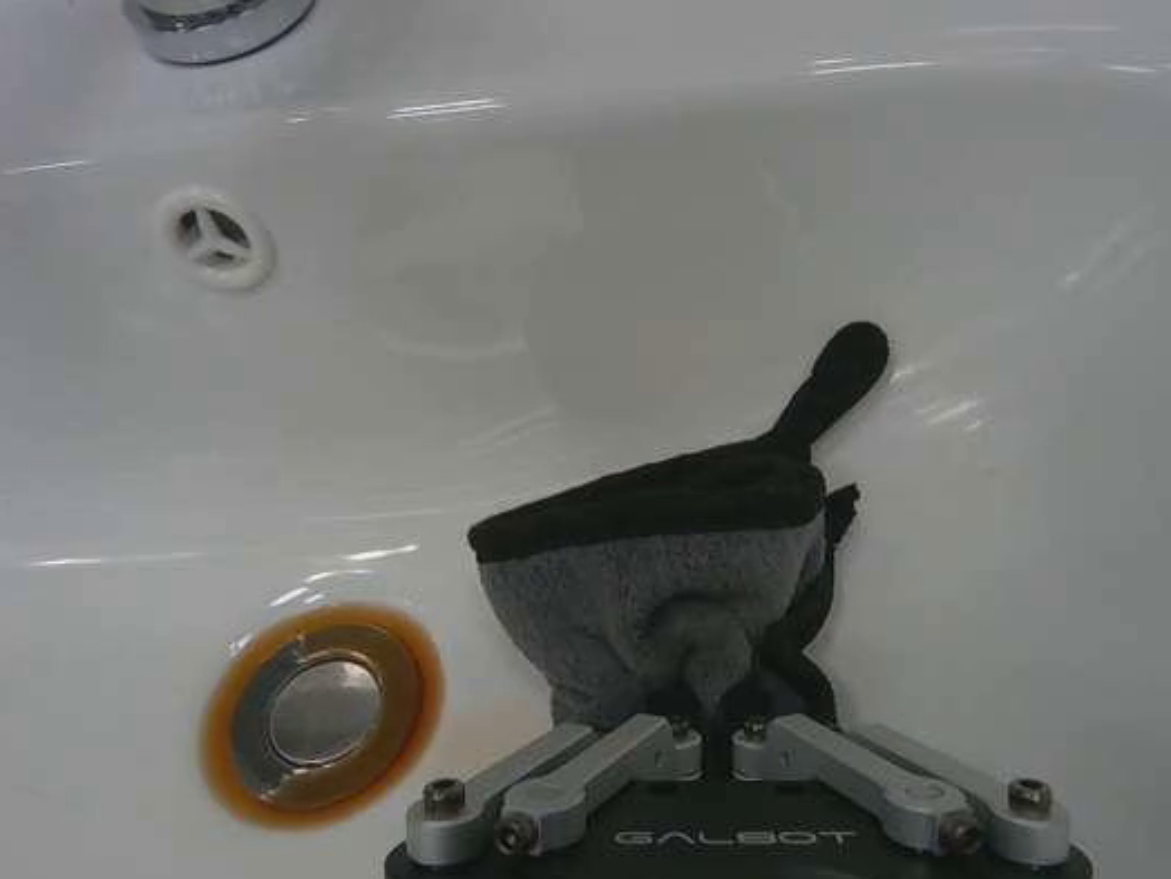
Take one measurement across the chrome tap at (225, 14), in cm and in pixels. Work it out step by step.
Actual span: about 4.7 cm
Edges: (128, 14), (309, 14)
Span in pixels = 309 - 128 = 181 px
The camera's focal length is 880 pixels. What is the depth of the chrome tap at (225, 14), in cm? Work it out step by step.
Depth = focal length * actual span / span in pixels = 880 * 4.7 / 181 = 22.9 cm
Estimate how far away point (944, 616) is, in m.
0.231
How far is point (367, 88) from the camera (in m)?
0.215
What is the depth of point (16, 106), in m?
0.226
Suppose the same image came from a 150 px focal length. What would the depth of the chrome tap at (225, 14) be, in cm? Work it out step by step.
Depth = focal length * actual span / span in pixels = 150 * 4.7 / 181 = 3.9 cm
